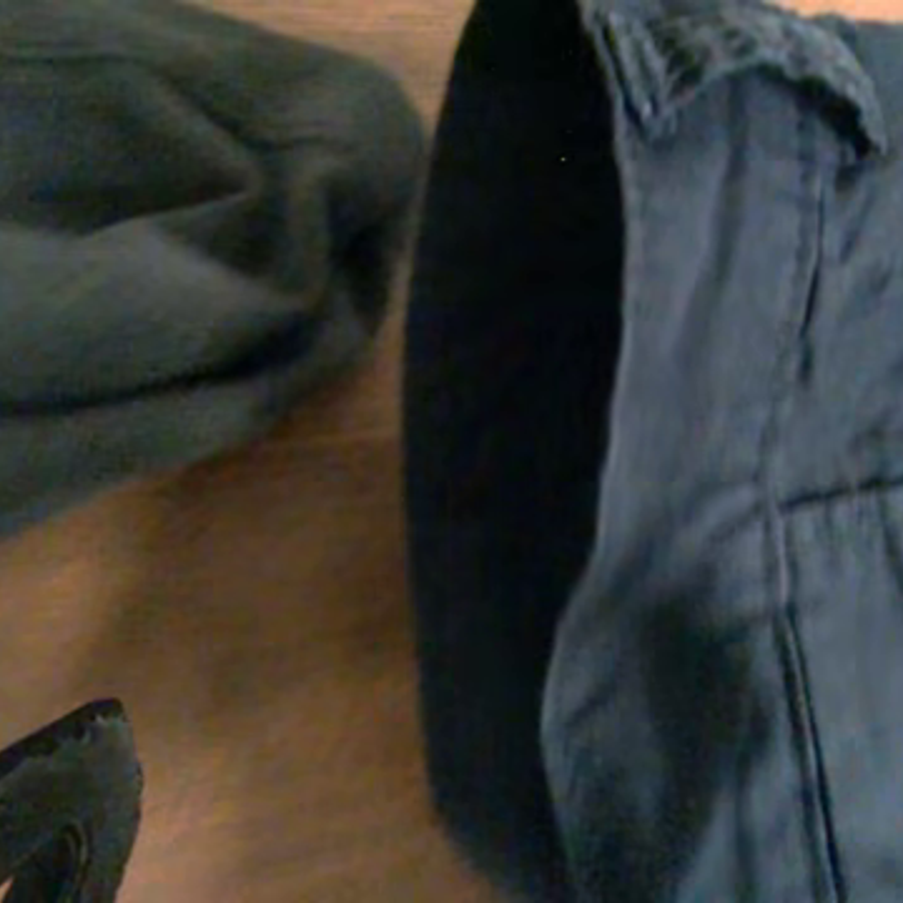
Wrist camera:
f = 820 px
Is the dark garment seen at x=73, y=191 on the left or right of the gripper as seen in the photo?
Left.
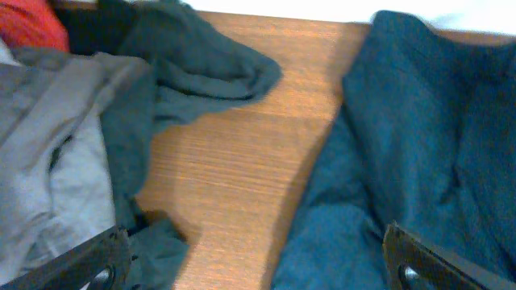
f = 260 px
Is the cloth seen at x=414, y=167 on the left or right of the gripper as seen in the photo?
Right.
